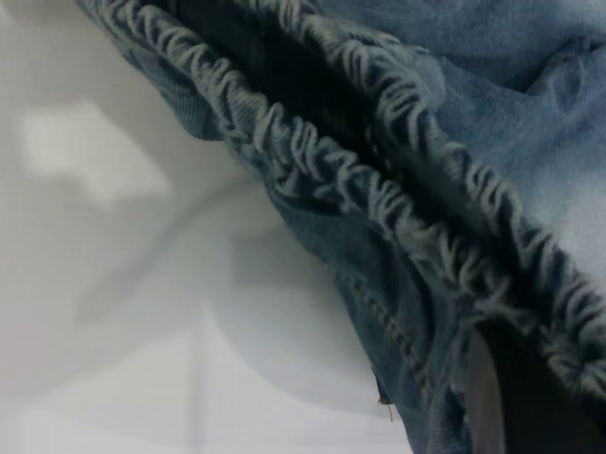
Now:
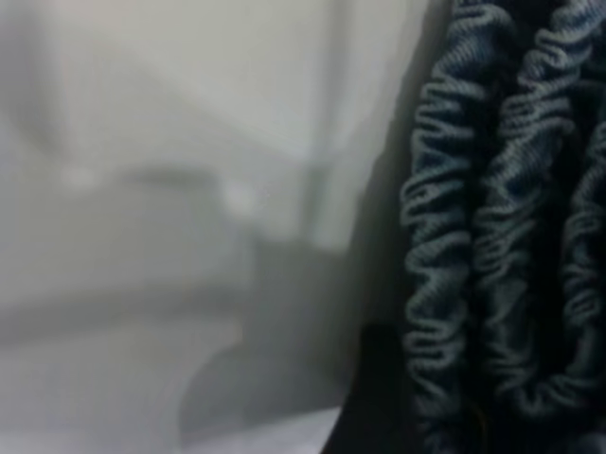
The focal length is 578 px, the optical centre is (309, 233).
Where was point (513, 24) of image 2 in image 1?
out of view
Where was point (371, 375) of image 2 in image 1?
on the gripper
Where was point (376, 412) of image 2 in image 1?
on the gripper
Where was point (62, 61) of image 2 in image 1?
out of view
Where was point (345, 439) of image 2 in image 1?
on the gripper
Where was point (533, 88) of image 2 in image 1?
out of view
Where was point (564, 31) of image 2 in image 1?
out of view
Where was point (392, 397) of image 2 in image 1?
on the gripper
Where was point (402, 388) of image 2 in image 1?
on the gripper
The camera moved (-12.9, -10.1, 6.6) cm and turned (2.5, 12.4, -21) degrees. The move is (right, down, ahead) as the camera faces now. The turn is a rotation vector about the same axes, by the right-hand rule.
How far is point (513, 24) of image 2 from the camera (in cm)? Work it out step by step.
Same point in image 1: out of view, so can't triangulate
Depth ≈ 12.2 cm
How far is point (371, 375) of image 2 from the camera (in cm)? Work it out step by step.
Same point in image 1: it moves with the camera, so can't triangulate
Depth ≈ 10.4 cm
